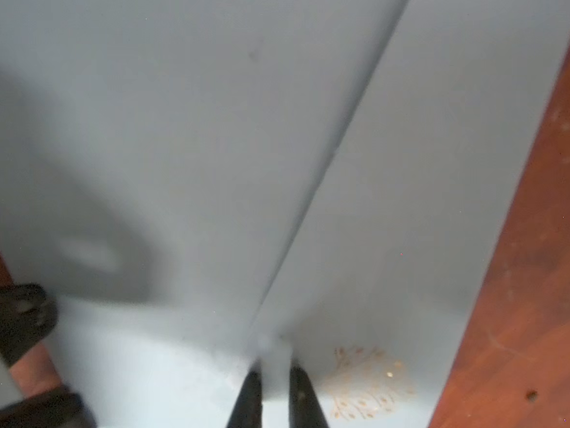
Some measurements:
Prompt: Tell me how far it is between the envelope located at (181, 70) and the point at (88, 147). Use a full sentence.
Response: The 3D distance between the envelope located at (181, 70) and the point at (88, 147) comes to 0.025 m.

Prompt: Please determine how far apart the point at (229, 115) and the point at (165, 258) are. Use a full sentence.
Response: A straight line from the point at (229, 115) to the point at (165, 258) would be 0.036 m long.

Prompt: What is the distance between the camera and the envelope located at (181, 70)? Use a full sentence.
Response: In camera coordinates, the envelope located at (181, 70) has a depth of 0.056 m.

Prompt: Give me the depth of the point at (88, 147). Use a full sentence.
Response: The estimated depth of the point at (88, 147) from the camera is 0.063 m.

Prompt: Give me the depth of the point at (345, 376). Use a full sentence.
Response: Measured from the camera, the point at (345, 376) is 0.093 m away.

